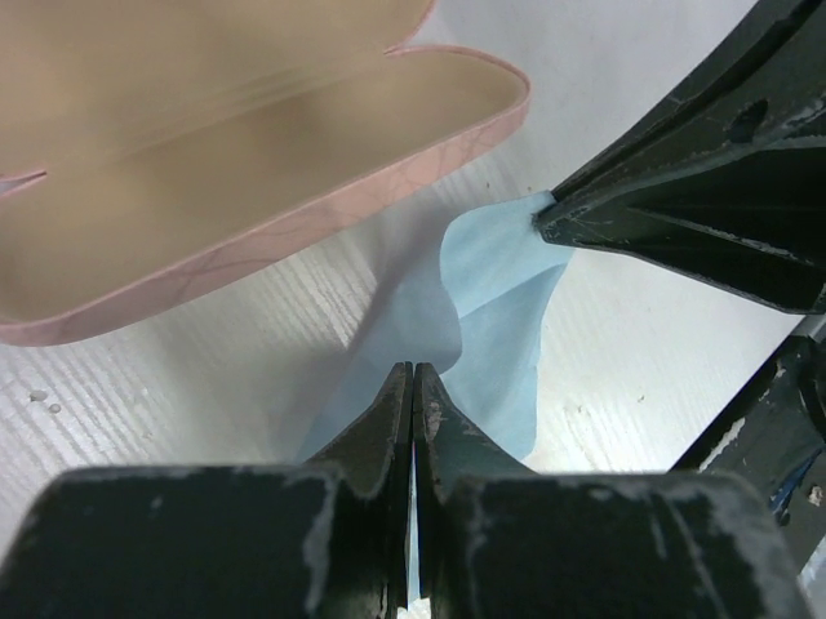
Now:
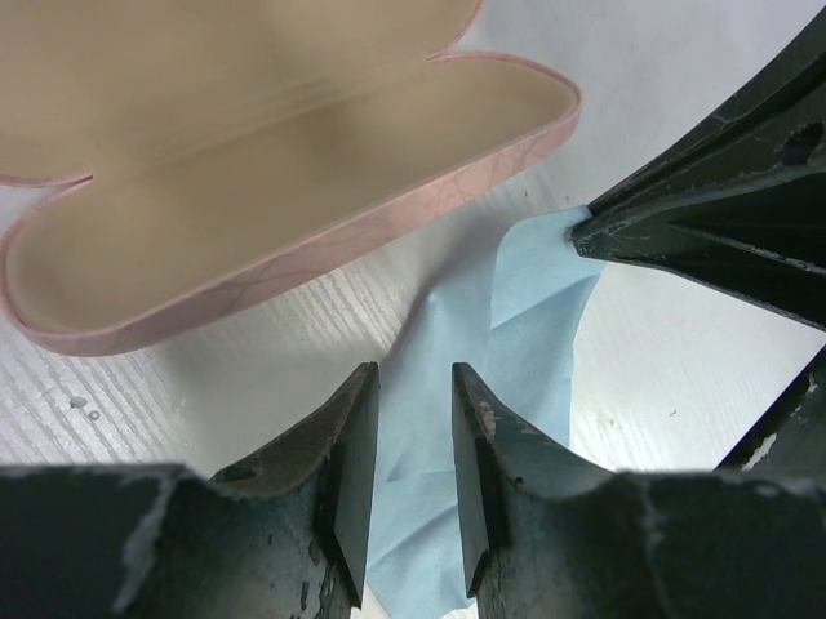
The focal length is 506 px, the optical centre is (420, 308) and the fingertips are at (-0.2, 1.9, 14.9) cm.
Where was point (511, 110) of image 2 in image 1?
[463, 101]
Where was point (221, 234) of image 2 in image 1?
[176, 227]
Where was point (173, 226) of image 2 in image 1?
[129, 220]
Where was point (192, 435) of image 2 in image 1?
[156, 426]
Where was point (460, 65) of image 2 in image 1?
[414, 58]
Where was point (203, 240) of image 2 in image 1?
[158, 233]
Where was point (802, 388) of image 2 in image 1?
[770, 373]
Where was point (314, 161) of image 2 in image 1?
[270, 155]
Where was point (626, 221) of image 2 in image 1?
[587, 205]
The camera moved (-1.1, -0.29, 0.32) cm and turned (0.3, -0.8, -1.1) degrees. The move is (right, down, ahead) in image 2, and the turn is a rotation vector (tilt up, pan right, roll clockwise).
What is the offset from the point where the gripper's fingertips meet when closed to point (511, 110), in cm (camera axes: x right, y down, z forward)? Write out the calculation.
In image 1: (463, 101)
Lens distortion: small
Without the rotation = (463, 101) rotated by (-0.3, 0.8, 1.1) degrees = (474, 105)
Shift in x = 474 - 511 = -37 px
Pixels from centre = 474 - 420 = 54 px
Depth = (focal length * move right - pixels from centre * move ahead) / shift = (506 * (-1.1) - 54 * 0.32) / (-37) = (-556.6 - 17.28) / (-37) = -573.88 / (-37) = 15.5 cm
Right of the camera = (x - centre x) * depth / focal length = (511 - 420) * 15.5 / 506 = 2.8 cm
Down from the camera = (y - centre y) * depth / focal length = (110 - 308) * 15.5 / 506 = -6.1 cm
Offset = (right, down, depth) - fingertips = (2.8, -6.1, 15.5) - (-0.2, 1.9, 14.9) = (3.0, -8.0, 0.6) cm
Between the fingers? no
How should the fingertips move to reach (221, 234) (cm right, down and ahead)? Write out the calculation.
In image 1: (176, 227)
Lens distortion: small
Without the rotation = (176, 227) rotated by (-0.3, 0.8, 1.1) degrees = (186, 226)
Shift in x = 186 - 221 = -35 px
Pixels from centre = 186 - 420 = -234 px
Depth = (focal length * move right - pixels from centre * move ahead) / shift = (506 * (-1.1) - (-234) * 0.32) / (-35) = (-556.6 - (-74.88)) / (-35) = -481.72 / (-35) = 13.8 cm
Right of the camera = (x - centre x) * depth / focal length = (221 - 420) * 13.8 / 506 = -5.4 cm
Down from the camera = (y - centre y) * depth / focal length = (234 - 308) * 13.8 / 506 = -2.0 cm
Offset = (right, down, depth) - fingertips = (-5.4, -2.0, 13.8) - (-0.2, 1.9, 14.9) = (-5.2, -3.9, -1.1) cm
Between the fingers? no
